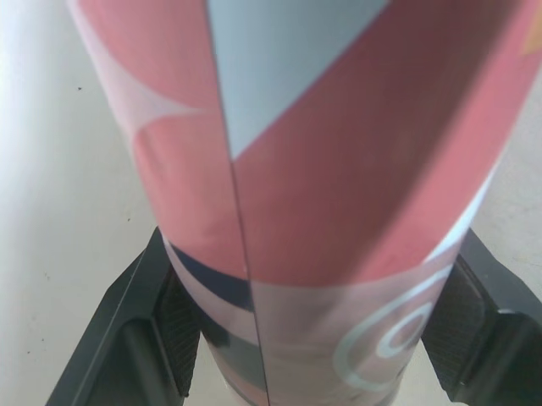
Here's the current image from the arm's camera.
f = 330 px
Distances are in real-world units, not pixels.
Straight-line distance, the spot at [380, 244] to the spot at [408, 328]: 0.8 inches.
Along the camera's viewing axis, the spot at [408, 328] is 2.5 inches out.
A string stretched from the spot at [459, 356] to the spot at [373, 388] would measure 0.7 inches.
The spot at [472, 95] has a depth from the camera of 1.9 inches.
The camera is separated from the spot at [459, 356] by 2.5 inches.
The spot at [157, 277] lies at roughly 2.6 inches from the camera.
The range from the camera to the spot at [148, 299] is 2.4 inches.
